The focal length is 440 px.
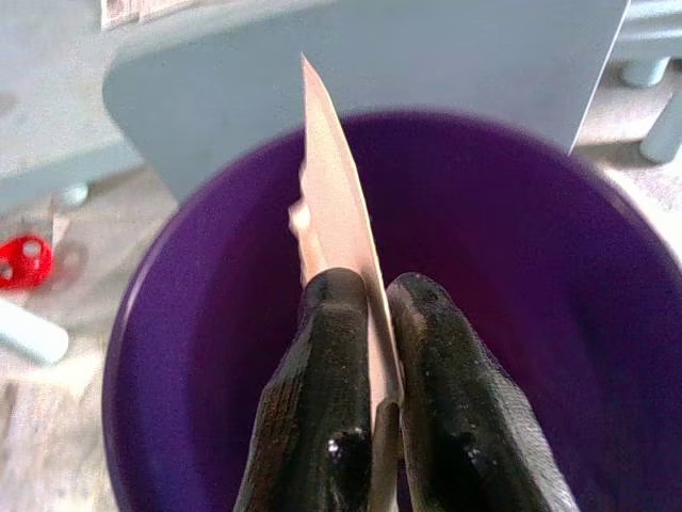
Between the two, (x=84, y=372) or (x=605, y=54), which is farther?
(x=84, y=372)

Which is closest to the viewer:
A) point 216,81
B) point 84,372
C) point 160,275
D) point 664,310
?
point 664,310

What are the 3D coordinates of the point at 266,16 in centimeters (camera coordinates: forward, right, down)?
(26.7, -4.8, -14.8)

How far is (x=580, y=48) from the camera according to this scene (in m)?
0.306

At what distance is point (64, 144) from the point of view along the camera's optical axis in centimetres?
52.2

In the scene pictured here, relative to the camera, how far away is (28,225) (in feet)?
3.653

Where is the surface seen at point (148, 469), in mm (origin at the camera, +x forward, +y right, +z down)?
(200, -91, 100)

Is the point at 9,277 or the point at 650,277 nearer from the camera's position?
the point at 650,277

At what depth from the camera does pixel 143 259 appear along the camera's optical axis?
24.1 centimetres

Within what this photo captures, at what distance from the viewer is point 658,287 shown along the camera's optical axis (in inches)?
7.77

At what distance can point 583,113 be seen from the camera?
34.7 centimetres

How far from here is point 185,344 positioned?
0.268m

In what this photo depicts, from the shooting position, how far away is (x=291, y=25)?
0.272 metres

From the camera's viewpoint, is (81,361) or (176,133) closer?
(176,133)

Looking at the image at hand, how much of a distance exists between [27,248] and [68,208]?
0.512 feet

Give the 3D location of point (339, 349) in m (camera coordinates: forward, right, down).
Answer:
(0.068, -0.001, 0.015)

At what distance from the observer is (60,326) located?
37.02 inches

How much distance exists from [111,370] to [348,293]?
0.177 m

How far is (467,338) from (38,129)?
0.650 m

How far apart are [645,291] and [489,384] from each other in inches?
7.37

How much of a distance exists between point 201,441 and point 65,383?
0.800 meters

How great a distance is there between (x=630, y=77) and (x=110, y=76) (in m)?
1.160

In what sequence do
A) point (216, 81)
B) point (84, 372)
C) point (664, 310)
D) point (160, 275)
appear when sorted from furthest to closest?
point (84, 372), point (216, 81), point (160, 275), point (664, 310)
